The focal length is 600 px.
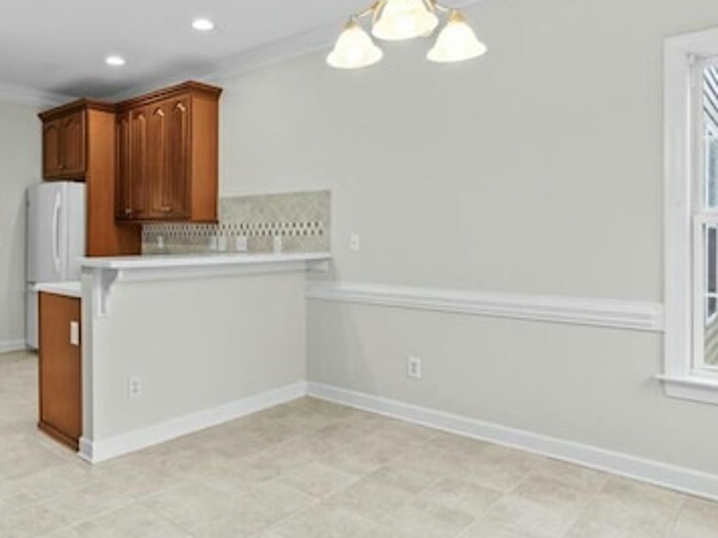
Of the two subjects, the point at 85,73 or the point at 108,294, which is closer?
the point at 108,294

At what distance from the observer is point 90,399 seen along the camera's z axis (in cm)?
302

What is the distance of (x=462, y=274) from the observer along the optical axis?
365 cm

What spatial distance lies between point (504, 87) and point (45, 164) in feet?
15.4

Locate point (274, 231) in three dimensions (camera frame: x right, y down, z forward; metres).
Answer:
(-0.69, -0.30, 4.66)

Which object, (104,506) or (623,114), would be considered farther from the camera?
(623,114)

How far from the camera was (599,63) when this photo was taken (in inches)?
123

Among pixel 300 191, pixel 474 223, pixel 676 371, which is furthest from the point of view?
pixel 300 191

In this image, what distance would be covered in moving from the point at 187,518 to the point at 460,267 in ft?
6.75

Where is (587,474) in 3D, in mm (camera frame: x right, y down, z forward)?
(1117, 1015, 3168)

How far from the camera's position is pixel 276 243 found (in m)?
4.63

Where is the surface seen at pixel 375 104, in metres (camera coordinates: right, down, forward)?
(0.09, -1.10, 3.96)

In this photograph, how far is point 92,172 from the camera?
5.46 metres

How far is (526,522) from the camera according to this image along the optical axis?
261cm

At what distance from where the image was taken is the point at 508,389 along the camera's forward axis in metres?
3.51

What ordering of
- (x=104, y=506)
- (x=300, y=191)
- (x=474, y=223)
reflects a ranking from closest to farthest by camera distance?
(x=104, y=506)
(x=474, y=223)
(x=300, y=191)

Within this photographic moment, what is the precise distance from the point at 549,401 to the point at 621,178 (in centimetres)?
122

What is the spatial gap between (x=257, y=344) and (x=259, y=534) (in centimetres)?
175

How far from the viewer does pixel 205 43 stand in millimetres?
4441

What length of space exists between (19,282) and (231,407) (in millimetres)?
3304

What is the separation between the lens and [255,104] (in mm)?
4705

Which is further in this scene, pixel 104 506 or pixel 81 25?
pixel 81 25

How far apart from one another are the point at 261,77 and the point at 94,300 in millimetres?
2449
